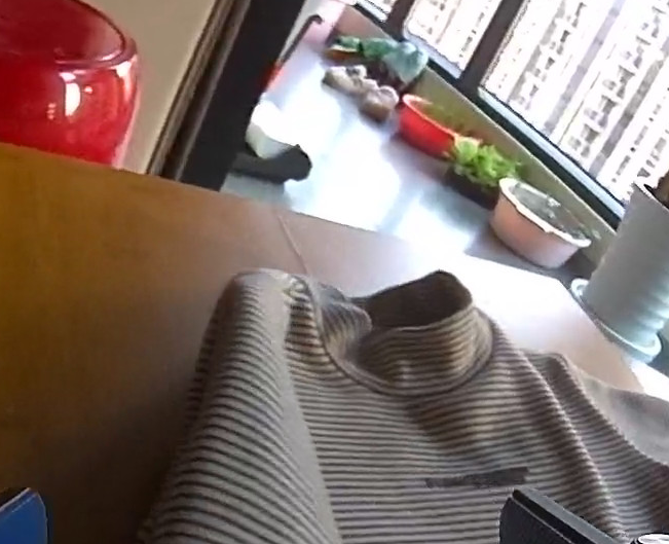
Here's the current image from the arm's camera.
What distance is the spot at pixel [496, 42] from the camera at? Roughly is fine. 301 centimeters
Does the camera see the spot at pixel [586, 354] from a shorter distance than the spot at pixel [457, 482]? nope
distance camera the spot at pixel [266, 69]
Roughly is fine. 148 centimeters
